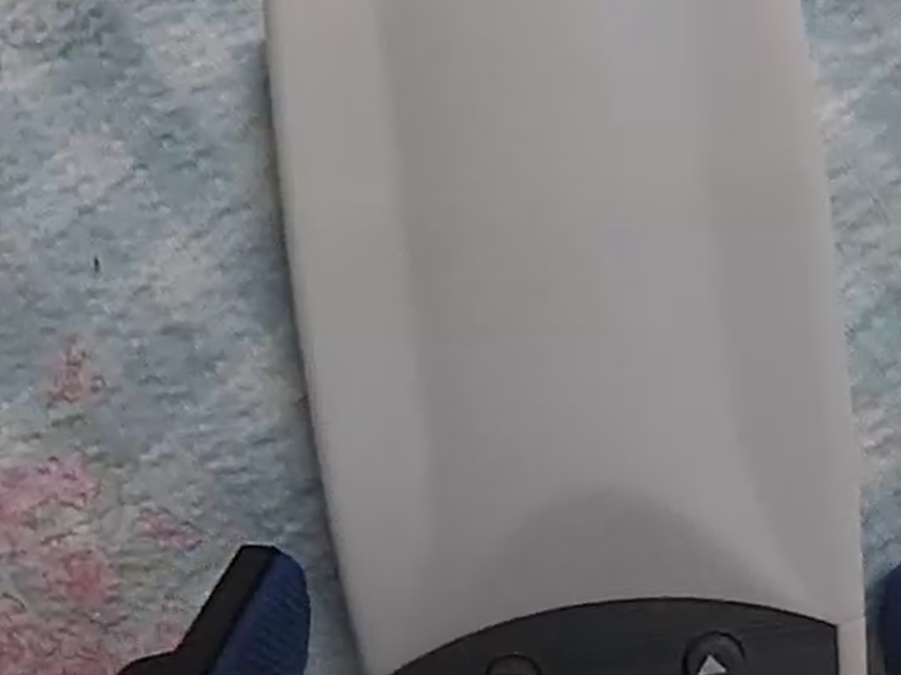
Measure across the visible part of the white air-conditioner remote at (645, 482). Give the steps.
Actual size: about 5.9 cm
Endpoints: (329, 520), (859, 458)
Size in pixels = sqrt((859 - 329)^2 + (520 - 458)^2) = 534 px
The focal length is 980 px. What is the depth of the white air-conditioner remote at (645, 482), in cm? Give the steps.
Distance from the camera = focal length * actual size / size in pixels = 980 * 5.9 / 534 = 10.8 cm
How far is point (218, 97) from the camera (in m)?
0.118
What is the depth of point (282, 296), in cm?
12.2
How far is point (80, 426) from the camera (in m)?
0.121
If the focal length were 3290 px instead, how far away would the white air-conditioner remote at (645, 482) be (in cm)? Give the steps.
Distance from the camera = focal length * actual size / size in pixels = 3290 * 5.9 / 534 = 36.4 cm
